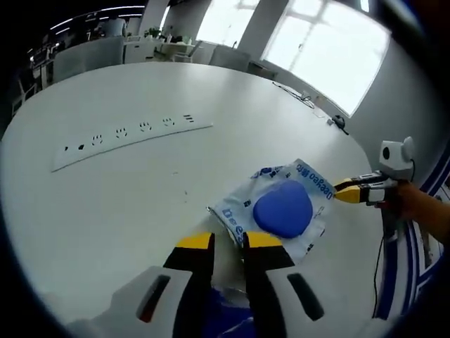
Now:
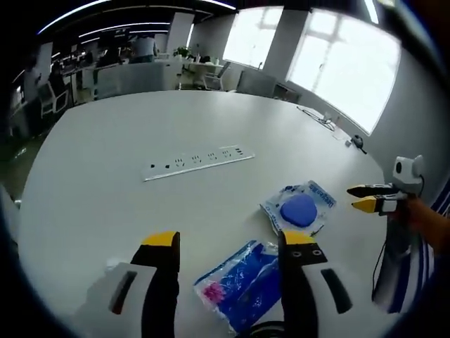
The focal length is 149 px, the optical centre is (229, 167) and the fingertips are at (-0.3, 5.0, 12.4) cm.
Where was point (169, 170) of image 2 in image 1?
[83, 151]
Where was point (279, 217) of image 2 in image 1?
[250, 223]
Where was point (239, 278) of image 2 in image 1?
out of view
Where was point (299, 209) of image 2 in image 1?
[285, 206]
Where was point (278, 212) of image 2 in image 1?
[250, 215]
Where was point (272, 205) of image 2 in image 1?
[237, 205]
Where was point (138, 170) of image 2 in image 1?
[49, 156]
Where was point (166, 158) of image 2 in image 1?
[85, 136]
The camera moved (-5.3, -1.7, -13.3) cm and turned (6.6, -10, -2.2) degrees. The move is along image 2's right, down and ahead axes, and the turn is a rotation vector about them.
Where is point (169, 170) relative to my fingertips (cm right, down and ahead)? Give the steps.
Match in image 1: (83, 151)
Lens distortion: too large to triangulate
Depth: about 29.9 cm
Right of the camera: about -12.8 cm
Down from the camera: about 0.5 cm
From the fingertips = (right, down, depth) - fingertips = (-12.8, 0.5, 29.9) - (-0.3, 5.0, 12.4) = (-12.5, -4.5, 17.5) cm
Between the fingers? no
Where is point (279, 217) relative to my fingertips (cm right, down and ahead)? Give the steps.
Match in image 1: (250, 223)
Lens distortion: small
Without the rotation = (250, 223) rotated by (-6.6, 10, 2.2) degrees = (277, 248)
Shift in y = 248 - 217 = 31 px
Pixels from centre = 248 - 167 = 81 px
Depth = (focal length * move down - pixels from centre * move ahead) / shift = (149 * (-1.7) - 81 * (-13.3)) / 31 = (-253.3 - (-1077.3)) / 31 = 824 / 31 = 26.6 cm
Right of the camera: about 9.9 cm
Down from the camera: about 9.6 cm
From the fingertips = (right, down, depth) - fingertips = (9.9, 9.6, 26.6) - (-0.3, 5.0, 12.4) = (10.2, 4.6, 14.2) cm
Between the fingers? no
